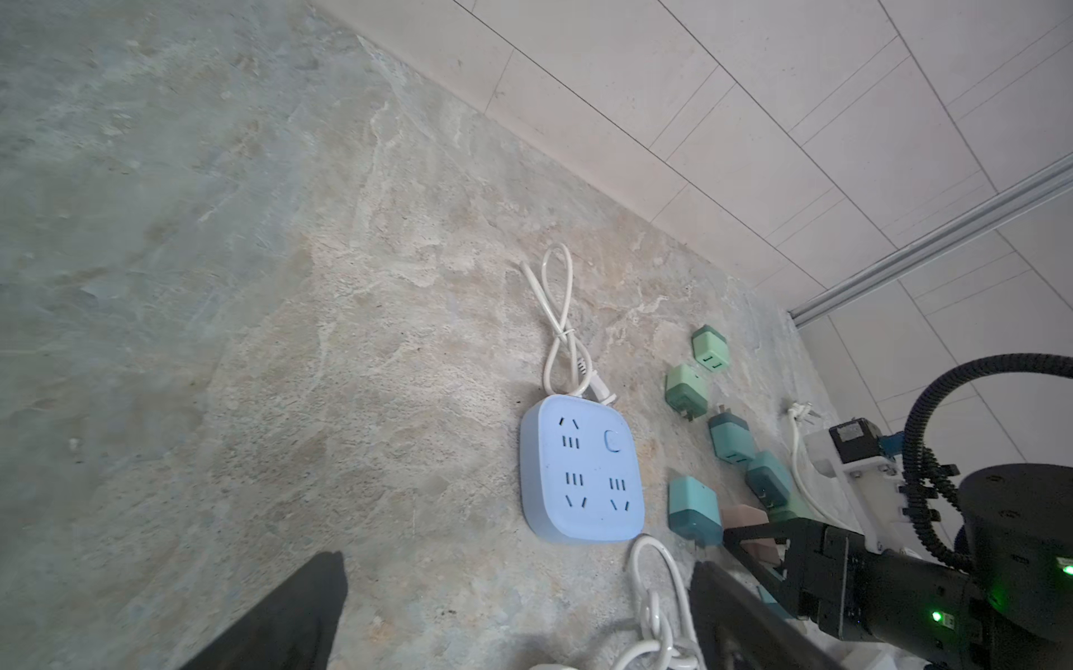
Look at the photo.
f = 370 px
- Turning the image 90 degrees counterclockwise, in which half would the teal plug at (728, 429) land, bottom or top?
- top
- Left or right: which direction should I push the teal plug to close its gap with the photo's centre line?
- left
